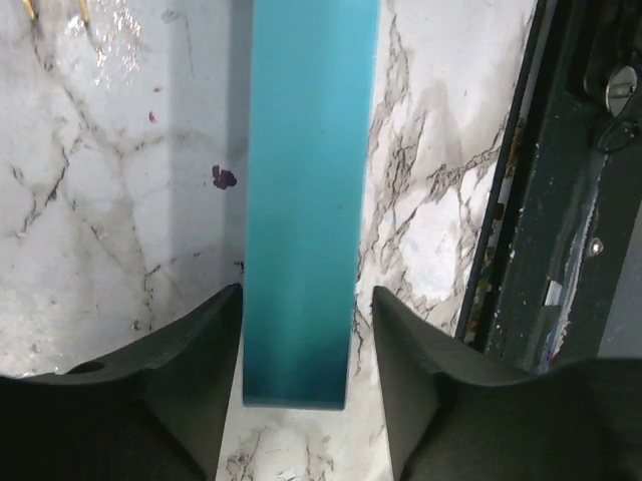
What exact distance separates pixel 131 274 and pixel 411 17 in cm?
15.2

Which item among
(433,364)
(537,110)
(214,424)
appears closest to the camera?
(433,364)

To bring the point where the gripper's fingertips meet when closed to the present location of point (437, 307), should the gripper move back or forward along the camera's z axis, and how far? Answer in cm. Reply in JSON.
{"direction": "forward", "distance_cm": 5.8}

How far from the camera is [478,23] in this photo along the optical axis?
7.18 inches

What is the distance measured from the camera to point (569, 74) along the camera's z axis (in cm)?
22.1

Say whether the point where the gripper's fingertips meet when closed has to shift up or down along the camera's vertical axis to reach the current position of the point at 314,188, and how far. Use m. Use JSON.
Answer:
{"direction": "up", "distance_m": 0.036}

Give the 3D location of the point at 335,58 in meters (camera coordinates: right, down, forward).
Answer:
(0.003, -0.053, 0.112)

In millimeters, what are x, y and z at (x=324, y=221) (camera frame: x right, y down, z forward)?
(0, -7, 119)

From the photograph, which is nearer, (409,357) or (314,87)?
(409,357)

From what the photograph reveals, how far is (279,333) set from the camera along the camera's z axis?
0.122 m

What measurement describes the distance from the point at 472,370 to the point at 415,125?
0.432ft

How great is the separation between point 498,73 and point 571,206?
10.6 cm

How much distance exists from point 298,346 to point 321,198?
4.6 centimetres

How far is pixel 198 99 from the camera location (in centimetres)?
13.3

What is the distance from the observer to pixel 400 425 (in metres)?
0.095

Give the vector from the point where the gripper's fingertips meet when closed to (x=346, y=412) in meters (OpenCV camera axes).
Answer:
(0.018, 0.063, 0.044)

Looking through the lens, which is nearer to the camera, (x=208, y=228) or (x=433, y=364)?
(x=433, y=364)

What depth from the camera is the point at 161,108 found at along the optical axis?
5.06 inches

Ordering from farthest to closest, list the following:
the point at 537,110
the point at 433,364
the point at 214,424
the point at 537,110 → the point at 214,424 → the point at 433,364

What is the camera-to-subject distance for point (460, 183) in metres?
0.197

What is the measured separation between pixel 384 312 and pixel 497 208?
0.133 meters

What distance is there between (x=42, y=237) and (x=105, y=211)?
1.9 centimetres

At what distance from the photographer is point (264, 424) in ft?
0.563

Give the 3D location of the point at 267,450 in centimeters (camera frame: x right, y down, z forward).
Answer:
(-2.6, 9.2, 17.5)

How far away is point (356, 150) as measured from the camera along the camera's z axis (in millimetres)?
116

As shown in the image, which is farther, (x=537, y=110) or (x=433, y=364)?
(x=537, y=110)

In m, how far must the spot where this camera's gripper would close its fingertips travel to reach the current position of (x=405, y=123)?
0.088
